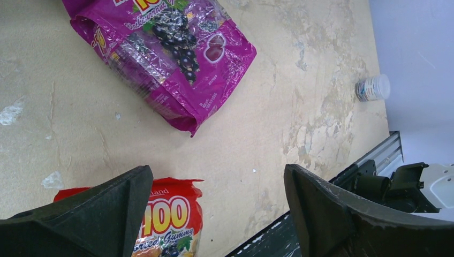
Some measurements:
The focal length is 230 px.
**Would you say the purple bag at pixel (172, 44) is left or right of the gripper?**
left

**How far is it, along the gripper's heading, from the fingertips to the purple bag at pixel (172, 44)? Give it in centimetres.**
~15.0 centimetres

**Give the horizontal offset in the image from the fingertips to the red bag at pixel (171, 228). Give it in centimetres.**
left 4.5 centimetres

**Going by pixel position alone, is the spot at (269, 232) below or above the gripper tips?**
below

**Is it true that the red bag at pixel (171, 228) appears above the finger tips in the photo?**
no

